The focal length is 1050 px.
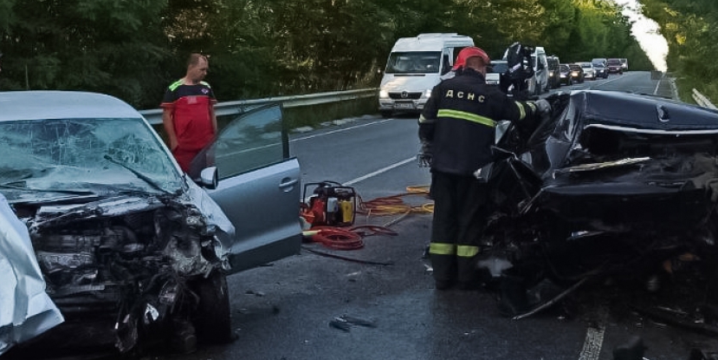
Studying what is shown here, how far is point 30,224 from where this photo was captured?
5402 mm

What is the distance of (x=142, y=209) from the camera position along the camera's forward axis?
570cm

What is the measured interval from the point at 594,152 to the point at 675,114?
684mm

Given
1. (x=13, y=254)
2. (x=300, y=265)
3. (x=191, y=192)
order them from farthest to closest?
(x=300, y=265), (x=191, y=192), (x=13, y=254)

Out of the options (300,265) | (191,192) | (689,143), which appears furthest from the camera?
(300,265)

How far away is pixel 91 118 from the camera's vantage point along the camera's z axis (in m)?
6.84

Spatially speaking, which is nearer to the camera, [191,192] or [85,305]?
[85,305]

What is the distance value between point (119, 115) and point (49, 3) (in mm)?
13468

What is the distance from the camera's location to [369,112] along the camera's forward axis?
3304 centimetres

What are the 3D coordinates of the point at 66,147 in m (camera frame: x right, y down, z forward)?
(-1.84, -0.20, 6.52)

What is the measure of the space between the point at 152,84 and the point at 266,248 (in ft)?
50.9

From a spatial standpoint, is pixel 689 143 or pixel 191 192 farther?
pixel 689 143

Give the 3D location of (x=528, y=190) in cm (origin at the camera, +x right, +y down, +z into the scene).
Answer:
(115, 7, 716)

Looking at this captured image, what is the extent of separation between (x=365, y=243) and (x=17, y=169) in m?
4.34

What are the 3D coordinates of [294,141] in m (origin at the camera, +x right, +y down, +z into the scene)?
(-1.31, -0.78, 21.43)

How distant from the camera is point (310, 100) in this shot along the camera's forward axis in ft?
89.8

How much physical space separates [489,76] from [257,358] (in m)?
27.1

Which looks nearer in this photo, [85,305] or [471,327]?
[85,305]

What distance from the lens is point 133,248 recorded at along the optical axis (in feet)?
18.5

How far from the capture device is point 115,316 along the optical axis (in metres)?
5.48

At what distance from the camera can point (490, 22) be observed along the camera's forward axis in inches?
2205

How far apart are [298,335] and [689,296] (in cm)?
292

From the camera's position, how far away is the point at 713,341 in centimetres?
669
